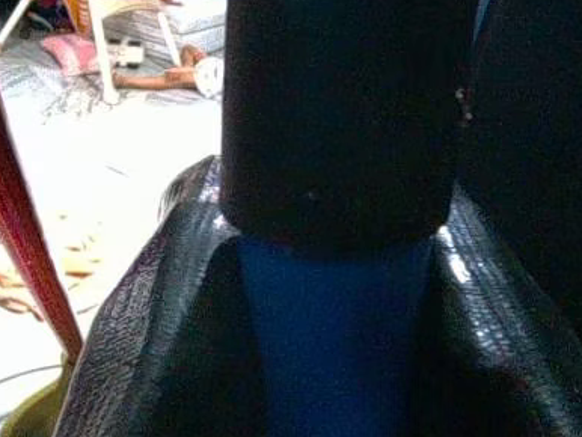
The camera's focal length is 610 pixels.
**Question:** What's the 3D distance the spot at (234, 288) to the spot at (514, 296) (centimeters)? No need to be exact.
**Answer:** 3 centimetres

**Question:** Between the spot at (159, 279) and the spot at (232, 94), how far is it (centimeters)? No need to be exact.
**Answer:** 2 centimetres

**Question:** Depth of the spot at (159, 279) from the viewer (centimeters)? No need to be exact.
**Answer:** 6 centimetres

